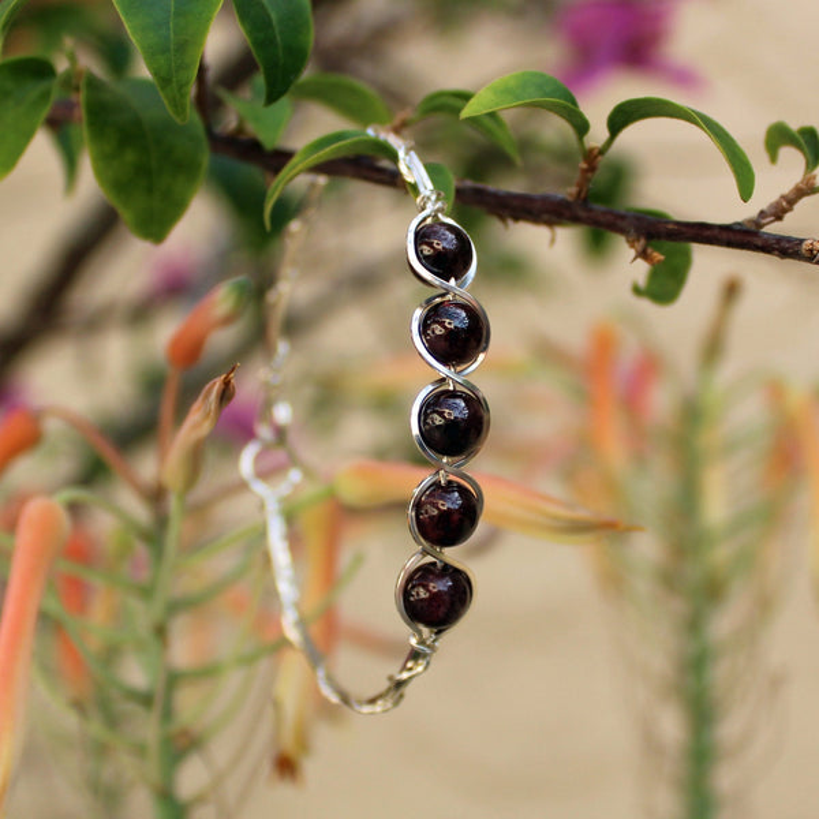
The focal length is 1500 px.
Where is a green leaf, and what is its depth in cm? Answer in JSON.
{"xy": [142, 153], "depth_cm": 17.8}
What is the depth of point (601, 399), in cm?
27.0
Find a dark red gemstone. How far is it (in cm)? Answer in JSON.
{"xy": [437, 595], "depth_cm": 17.2}
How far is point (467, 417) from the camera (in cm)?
16.7
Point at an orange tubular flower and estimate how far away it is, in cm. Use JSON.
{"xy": [325, 636], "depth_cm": 21.8}
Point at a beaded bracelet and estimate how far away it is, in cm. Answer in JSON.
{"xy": [432, 432], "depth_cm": 16.7}
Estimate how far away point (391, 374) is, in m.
0.280
